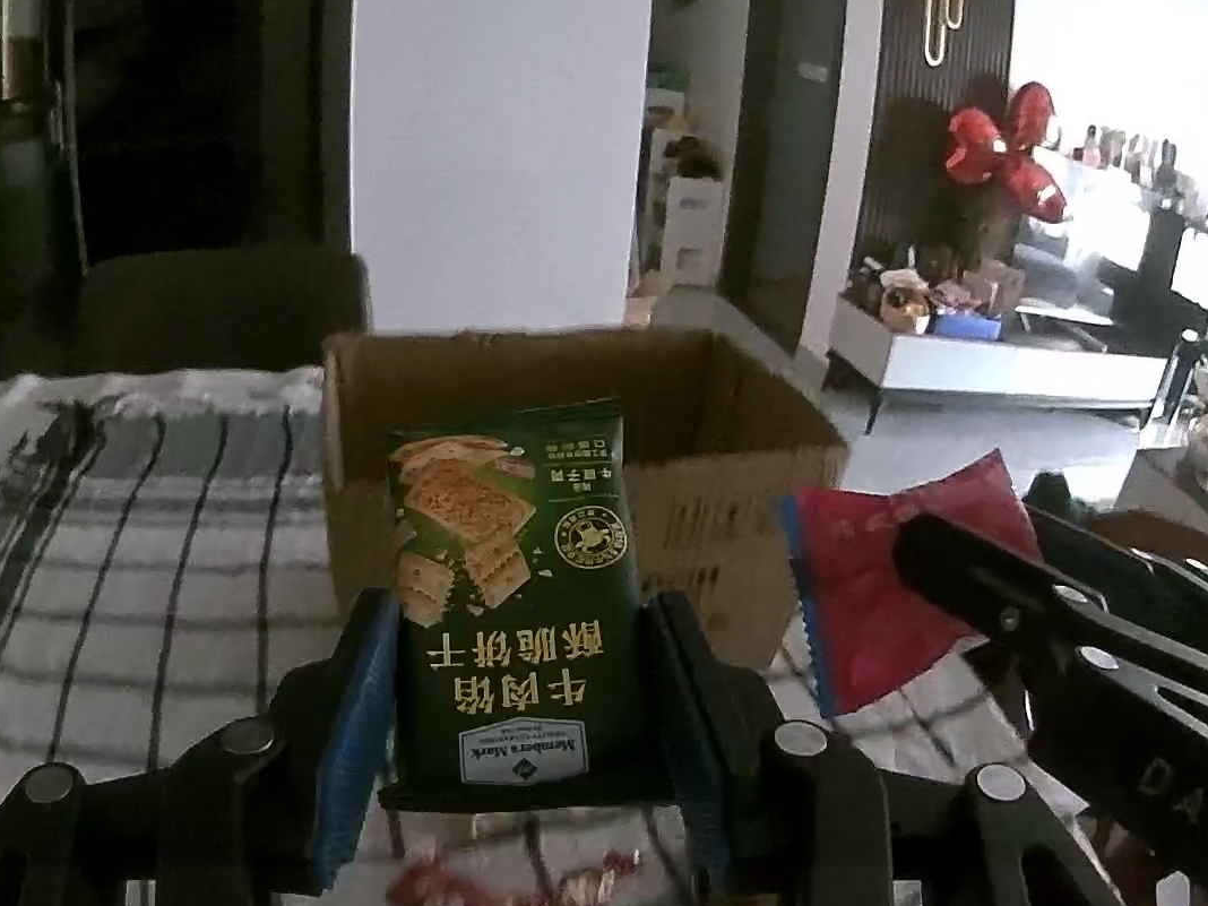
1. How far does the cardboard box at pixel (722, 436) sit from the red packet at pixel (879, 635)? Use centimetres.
Roughly 27.0cm.
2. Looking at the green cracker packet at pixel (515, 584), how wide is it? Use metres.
Somewhere near 0.041m.
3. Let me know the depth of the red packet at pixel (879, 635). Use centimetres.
14.2cm.
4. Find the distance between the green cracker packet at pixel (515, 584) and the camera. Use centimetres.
Looks like 11.9cm.
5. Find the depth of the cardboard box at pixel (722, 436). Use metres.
Estimated at 0.405m.
